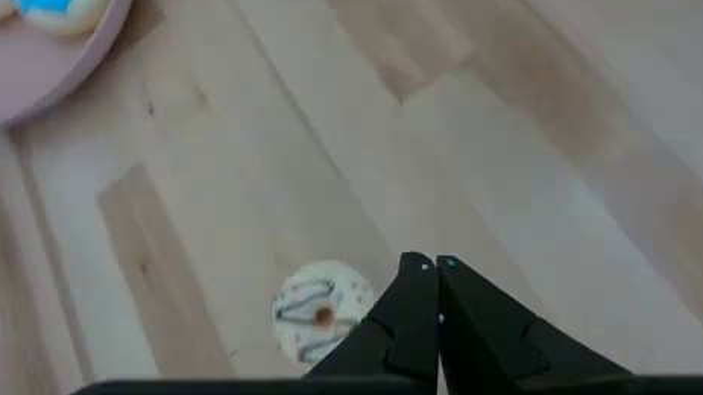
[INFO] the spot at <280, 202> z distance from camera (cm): 25
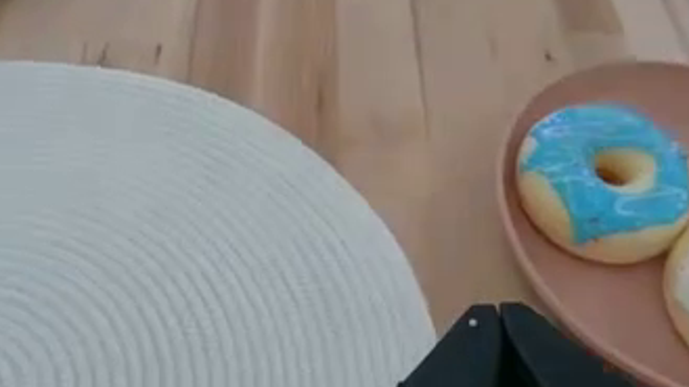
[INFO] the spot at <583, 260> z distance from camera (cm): 28
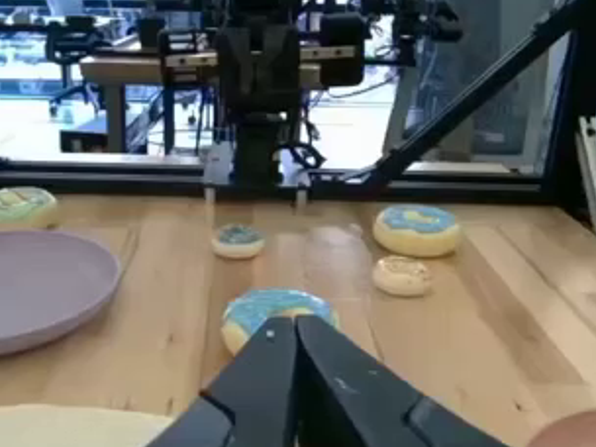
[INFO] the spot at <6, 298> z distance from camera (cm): 47
